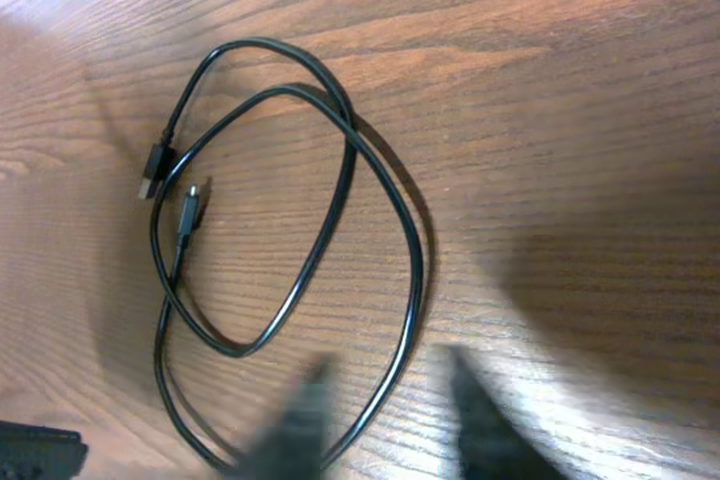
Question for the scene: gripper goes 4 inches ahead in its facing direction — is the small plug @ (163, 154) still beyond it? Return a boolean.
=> True
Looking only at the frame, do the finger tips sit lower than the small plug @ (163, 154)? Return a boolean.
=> True
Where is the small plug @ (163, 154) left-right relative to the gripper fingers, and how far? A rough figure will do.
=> Left: 13 centimeters
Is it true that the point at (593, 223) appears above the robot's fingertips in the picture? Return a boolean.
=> True
